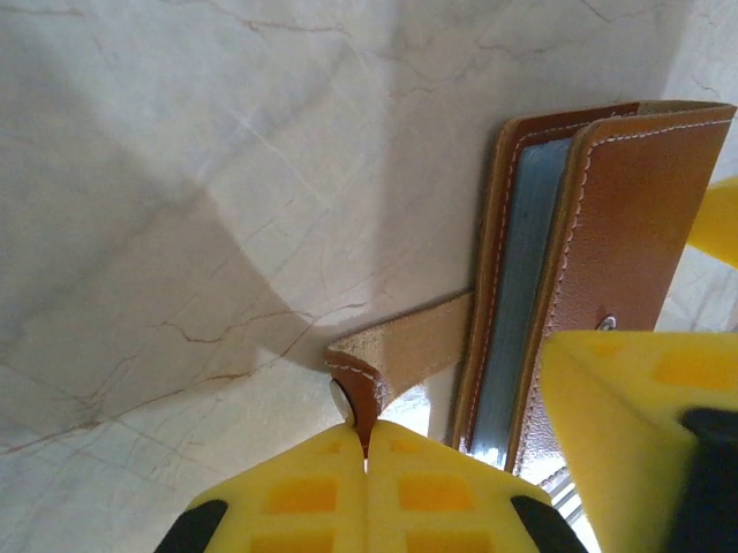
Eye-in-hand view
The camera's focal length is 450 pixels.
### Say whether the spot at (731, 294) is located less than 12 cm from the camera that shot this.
No.

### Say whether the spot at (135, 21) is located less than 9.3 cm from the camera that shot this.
Yes.

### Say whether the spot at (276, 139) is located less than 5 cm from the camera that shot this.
No.

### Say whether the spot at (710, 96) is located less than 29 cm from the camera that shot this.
Yes.

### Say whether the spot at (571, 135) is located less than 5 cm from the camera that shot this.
No.

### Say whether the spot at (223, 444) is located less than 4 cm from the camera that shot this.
No.

